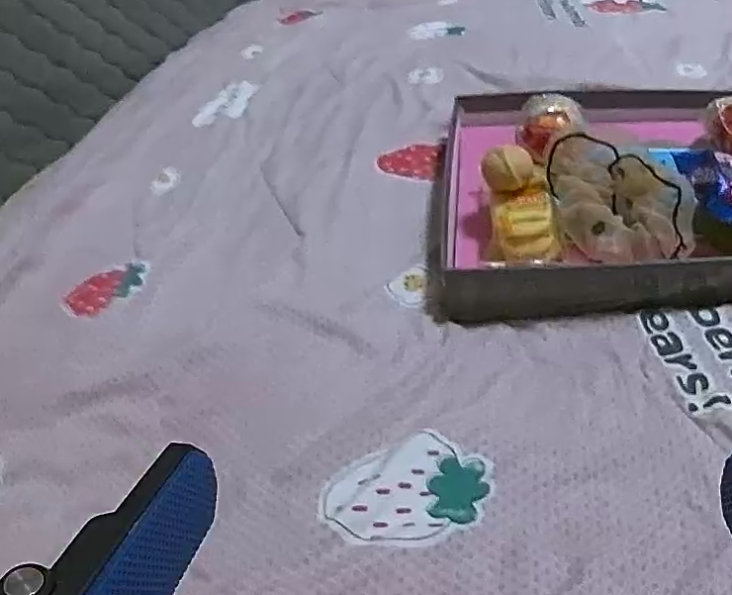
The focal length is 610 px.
**Question:** Tell me the distance between the camera and the spot at (x=190, y=88).
A: 38.0 cm
B: 67.7 cm
**Answer:** B: 67.7 cm

**Question:** Judging from the image, how far is the spot at (x=190, y=88) from the spot at (x=86, y=182)?
A: 7.2 cm
B: 4.2 cm
C: 20.7 cm
D: 12.2 cm
**Answer:** C: 20.7 cm

**Question:** Can you estimate how far the spot at (x=658, y=131) is from the spot at (x=578, y=399)?
A: 60.8 cm
B: 87.5 cm
C: 42.3 cm
D: 29.4 cm
**Answer:** D: 29.4 cm

**Question:** The spot at (x=86, y=182) is how far from the camera?
A: 105.7 cm
B: 53.2 cm
C: 13.5 cm
D: 26.8 cm
**Answer:** B: 53.2 cm

**Question:** Am I right that the spot at (x=420, y=455) is closer to the camera than the spot at (x=658, y=131), or not?
A: Yes
B: No
**Answer:** A: Yes

**Question:** Estimate depth: the spot at (x=207, y=408).
A: 59.8 cm
B: 31.8 cm
**Answer:** B: 31.8 cm

**Question:** Along the viewing direction, how far away is the spot at (x=578, y=399)?
A: 45.2 cm
B: 28.8 cm
C: 18.3 cm
D: 11.6 cm
**Answer:** B: 28.8 cm

**Question:** What is the true 3D distance from the spot at (x=420, y=455) to the spot at (x=485, y=491)?
A: 1.8 cm
B: 0.9 cm
C: 3.6 cm
D: 0.5 cm
**Answer:** C: 3.6 cm

